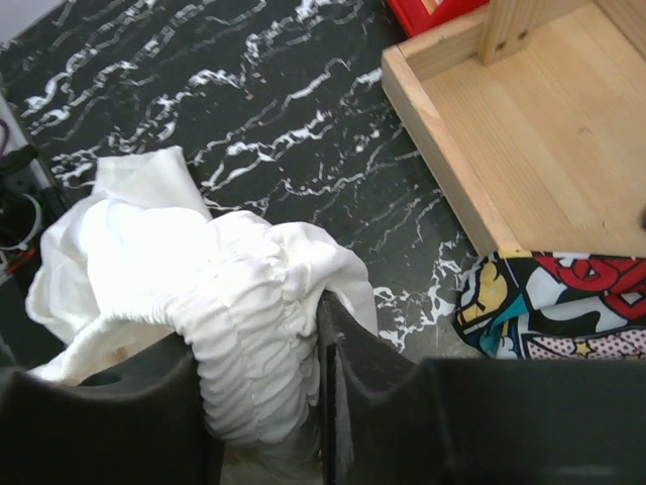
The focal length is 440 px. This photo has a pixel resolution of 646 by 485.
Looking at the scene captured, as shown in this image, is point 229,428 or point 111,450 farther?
point 229,428

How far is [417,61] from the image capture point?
0.416 m

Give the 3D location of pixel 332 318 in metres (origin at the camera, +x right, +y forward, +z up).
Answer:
(0.002, 0.112, -0.019)

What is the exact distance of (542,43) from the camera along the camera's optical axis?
0.439m

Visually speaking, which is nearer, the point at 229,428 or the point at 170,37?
the point at 229,428

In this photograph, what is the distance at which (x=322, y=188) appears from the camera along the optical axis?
1.430 ft

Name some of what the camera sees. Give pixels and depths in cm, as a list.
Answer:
- elastic waistband (258, 354): 11.0 cm

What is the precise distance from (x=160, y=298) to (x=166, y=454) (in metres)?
0.045

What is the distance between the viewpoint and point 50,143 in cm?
50.2

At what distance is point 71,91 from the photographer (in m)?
0.520

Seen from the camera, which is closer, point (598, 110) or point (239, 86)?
point (598, 110)

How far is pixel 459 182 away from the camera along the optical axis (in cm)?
36.4

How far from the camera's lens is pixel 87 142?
494 mm

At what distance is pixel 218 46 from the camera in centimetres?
50.5

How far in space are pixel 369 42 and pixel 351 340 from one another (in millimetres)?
449

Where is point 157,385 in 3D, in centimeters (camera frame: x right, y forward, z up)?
(-2.7, 6.8, -2.3)

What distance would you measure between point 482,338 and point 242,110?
0.331m

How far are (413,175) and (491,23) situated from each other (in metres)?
0.147
